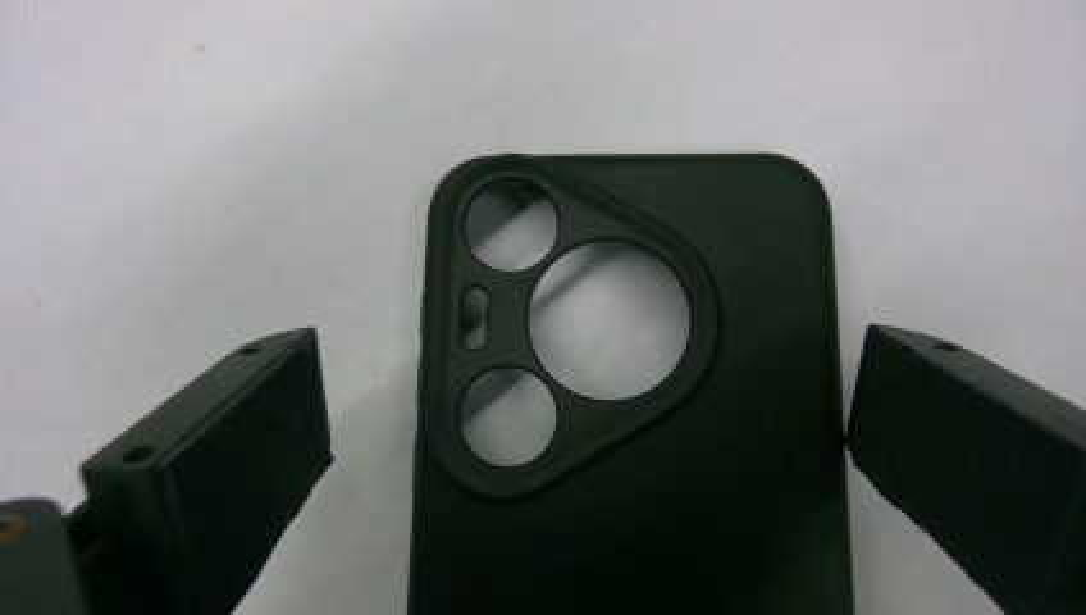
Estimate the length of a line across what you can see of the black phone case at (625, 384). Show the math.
Physical size ≈ 8.0 cm
Edges: (421, 384), (838, 384)
Size in the image = 838 - 421 = 417 px
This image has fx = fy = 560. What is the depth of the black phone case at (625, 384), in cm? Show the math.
Distance = focal length × physical size / size in the image = 560 × 8.0 / 417 = 10.7 cm
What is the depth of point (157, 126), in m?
0.13
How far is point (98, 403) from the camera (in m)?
0.12
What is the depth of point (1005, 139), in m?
0.12
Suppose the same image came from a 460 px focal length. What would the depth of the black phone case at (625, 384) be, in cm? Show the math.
Distance = focal length × physical size / size in the image = 460 × 8.0 / 417 = 8.8 cm
